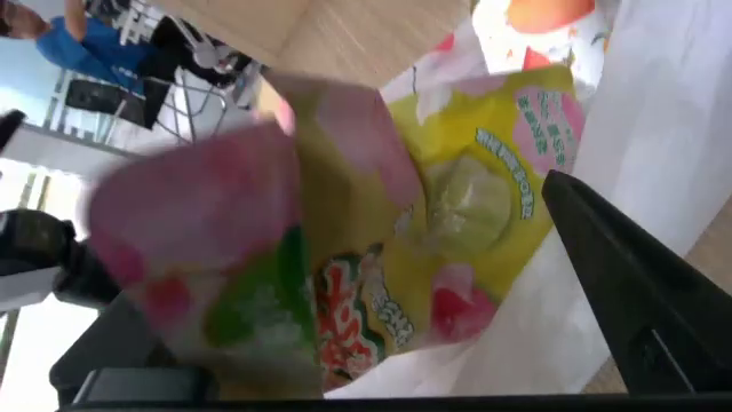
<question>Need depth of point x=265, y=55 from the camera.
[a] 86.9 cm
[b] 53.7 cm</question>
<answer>b</answer>
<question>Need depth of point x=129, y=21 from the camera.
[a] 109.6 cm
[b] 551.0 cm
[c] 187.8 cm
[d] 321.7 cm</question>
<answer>c</answer>
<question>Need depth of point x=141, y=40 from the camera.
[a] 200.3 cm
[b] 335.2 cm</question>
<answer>a</answer>
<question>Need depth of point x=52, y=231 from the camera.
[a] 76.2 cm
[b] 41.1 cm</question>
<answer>b</answer>
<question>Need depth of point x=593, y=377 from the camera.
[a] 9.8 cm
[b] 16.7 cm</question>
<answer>b</answer>
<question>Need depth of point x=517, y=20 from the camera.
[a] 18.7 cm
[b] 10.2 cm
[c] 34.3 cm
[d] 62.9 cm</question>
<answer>a</answer>
